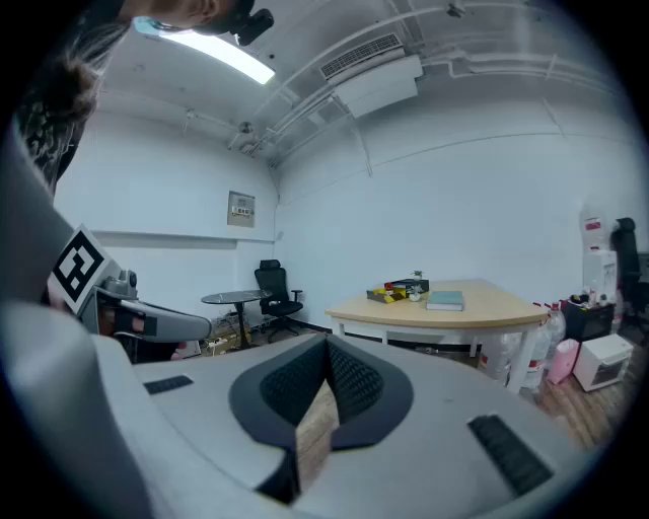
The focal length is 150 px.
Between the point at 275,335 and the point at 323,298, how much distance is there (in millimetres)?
916

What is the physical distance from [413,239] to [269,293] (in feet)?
5.581

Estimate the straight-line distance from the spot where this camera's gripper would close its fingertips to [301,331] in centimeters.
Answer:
240.7

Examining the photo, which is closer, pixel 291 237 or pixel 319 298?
pixel 319 298

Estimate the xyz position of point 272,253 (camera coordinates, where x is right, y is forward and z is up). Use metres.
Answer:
(-0.957, 2.696, 0.044)

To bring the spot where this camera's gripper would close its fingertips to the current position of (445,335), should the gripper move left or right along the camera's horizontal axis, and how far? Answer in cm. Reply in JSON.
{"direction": "right", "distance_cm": 48.7}

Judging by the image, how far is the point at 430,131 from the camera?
1.229 m

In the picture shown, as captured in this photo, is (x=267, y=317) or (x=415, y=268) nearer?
(x=415, y=268)

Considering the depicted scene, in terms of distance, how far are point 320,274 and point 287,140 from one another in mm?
2420

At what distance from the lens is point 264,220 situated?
2.576 m

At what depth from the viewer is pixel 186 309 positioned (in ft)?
5.204

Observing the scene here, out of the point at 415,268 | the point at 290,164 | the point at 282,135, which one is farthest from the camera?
the point at 290,164

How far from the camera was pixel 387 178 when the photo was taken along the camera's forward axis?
1.585m

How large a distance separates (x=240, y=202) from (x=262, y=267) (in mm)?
1138

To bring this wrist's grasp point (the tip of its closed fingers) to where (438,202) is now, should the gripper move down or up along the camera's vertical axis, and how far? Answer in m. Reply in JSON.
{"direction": "up", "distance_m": 0.596}

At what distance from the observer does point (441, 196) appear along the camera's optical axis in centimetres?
125.2

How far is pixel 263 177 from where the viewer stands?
259.3cm

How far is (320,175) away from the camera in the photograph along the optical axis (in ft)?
7.160

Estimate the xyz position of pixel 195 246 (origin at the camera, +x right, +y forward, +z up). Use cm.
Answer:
(-182.8, 177.4, 13.5)

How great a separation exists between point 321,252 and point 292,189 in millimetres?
1337

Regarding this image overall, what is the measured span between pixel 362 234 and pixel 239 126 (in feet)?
7.290

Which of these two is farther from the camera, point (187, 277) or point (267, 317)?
point (267, 317)

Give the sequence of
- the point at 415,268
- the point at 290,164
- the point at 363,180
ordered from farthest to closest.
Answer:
the point at 290,164
the point at 363,180
the point at 415,268

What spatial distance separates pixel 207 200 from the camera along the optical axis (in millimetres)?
1837

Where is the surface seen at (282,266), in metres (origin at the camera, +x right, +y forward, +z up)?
(-0.773, 2.723, -0.178)

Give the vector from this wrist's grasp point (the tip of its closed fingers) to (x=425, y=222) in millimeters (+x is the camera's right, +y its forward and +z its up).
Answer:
(1026, 1260, 397)

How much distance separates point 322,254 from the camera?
215.8cm
